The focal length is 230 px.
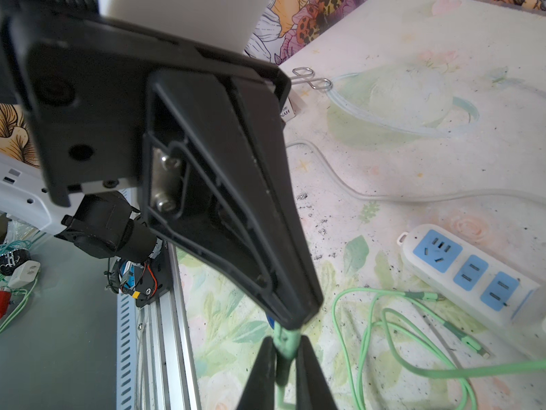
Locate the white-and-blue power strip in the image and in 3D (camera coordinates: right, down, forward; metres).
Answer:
(460,269), at (0.188, 0.060, 0.216)

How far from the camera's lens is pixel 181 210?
4.01 inches

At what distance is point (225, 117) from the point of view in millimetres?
78

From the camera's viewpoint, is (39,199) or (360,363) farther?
(39,199)

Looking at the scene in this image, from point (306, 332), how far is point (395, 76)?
435 mm

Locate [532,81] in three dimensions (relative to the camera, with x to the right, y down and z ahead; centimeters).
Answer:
(36.4, -16.1, 30.7)

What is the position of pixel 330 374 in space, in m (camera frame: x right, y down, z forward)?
(0.064, 0.173, 0.241)

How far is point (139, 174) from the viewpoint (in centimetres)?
10.2

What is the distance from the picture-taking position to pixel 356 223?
1.028ft

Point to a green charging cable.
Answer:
(364, 341)

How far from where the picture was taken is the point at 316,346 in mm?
260

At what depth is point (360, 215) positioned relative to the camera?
31.6 cm

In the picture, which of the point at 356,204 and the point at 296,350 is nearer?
the point at 296,350

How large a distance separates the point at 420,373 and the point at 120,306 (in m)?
0.469

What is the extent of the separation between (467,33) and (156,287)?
0.676 meters

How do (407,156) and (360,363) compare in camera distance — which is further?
(407,156)

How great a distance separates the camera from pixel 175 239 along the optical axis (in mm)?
102

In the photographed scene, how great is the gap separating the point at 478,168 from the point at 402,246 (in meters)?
0.151

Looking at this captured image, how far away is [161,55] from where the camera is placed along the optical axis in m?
0.076
